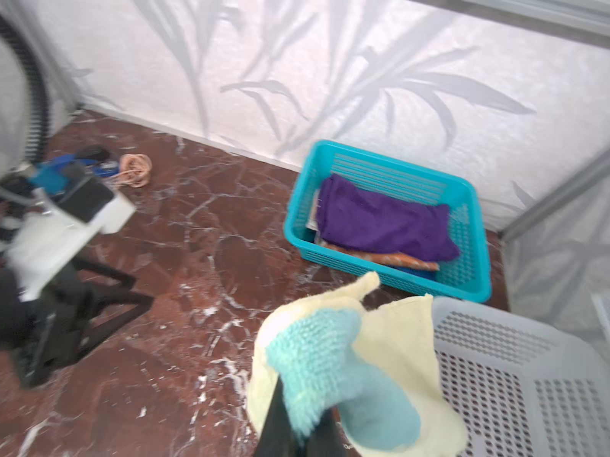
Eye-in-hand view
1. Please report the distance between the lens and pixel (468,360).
About 46.4 cm
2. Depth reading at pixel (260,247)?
About 53.3 cm
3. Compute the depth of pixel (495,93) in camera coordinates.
About 46.0 cm
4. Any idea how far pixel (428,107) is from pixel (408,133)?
About 6.0 cm
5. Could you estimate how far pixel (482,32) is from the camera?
About 40.4 cm
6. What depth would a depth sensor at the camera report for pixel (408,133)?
About 55.5 cm
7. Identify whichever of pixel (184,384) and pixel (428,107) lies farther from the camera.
Pixel (428,107)
